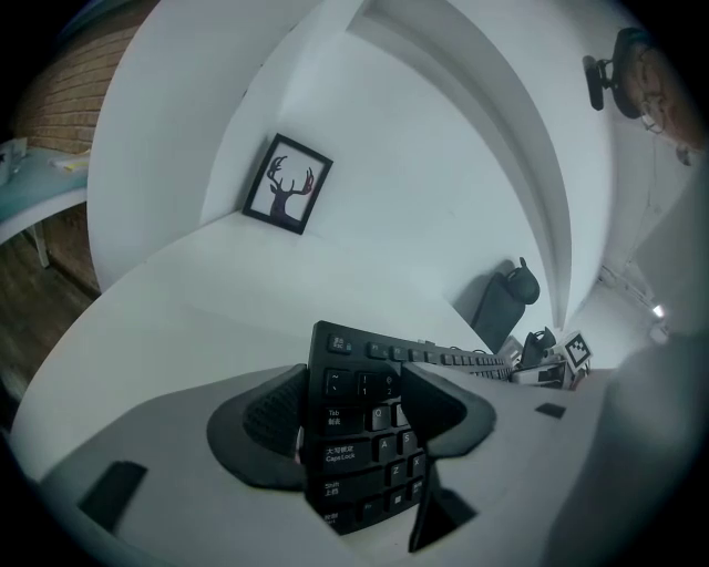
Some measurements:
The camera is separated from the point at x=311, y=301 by 218 millimeters.
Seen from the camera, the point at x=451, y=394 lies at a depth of 63 millimeters.
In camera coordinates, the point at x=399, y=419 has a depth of 98 millimeters.
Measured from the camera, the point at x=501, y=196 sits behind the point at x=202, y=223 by 275 millimeters.
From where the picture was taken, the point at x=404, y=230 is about 501 millimeters away.
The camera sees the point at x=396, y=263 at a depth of 556 millimeters.
